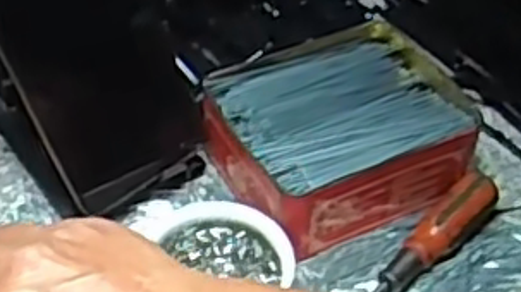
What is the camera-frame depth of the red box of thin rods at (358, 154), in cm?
51.1
